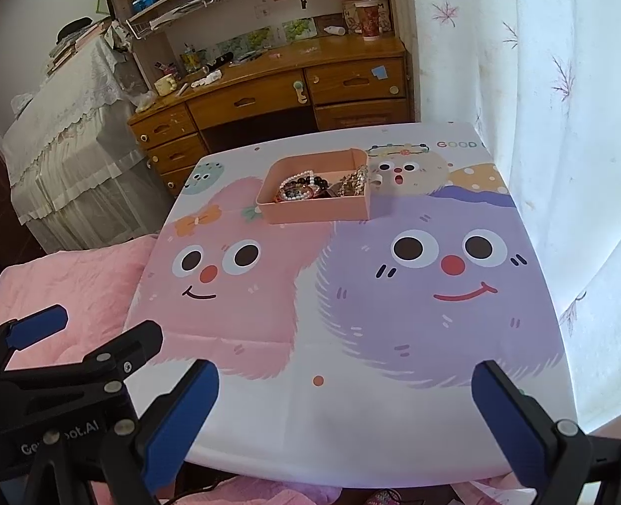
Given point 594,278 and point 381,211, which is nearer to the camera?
point 594,278

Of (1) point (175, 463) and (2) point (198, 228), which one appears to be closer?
(1) point (175, 463)

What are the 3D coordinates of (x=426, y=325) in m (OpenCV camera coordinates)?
(0.136, 0.086, 0.334)

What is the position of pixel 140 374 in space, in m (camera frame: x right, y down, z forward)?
(-0.271, 0.182, 0.395)

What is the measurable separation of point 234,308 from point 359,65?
883mm

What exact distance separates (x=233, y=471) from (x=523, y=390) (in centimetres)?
34.7

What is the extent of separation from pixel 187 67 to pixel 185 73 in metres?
0.038

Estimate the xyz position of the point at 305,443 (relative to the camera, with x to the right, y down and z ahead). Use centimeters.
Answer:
(-1.1, 20.7, 28.7)

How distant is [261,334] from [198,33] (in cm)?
163.6

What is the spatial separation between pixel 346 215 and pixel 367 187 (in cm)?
5.4

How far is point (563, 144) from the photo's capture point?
230 millimetres

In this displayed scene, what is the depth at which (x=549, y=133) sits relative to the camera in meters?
0.255

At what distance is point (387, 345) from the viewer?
0.334 meters

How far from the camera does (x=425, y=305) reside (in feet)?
1.150

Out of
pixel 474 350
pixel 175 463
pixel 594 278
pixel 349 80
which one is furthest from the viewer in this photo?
pixel 349 80

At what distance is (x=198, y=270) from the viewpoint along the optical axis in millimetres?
491

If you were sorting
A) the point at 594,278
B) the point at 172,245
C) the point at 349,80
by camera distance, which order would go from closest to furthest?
the point at 594,278, the point at 172,245, the point at 349,80

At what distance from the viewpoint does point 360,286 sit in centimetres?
39.3

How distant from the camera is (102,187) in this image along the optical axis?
4.332 feet

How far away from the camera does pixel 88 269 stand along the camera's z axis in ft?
2.711

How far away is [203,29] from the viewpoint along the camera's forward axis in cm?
122.3

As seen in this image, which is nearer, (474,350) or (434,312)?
(474,350)

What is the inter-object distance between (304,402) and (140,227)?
60.78 inches
